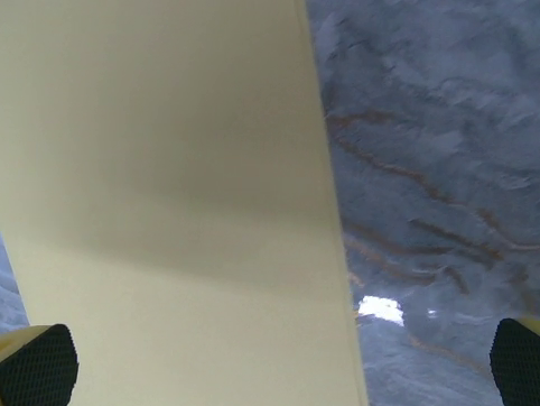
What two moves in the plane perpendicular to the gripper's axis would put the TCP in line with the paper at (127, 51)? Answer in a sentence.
The end effector points straight at the paper after shifting 3.8 cm left and 5.4 cm up.

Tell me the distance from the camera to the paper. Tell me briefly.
The paper lies at roughly 10.6 cm from the camera.

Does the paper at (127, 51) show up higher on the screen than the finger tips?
Yes.

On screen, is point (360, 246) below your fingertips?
No.

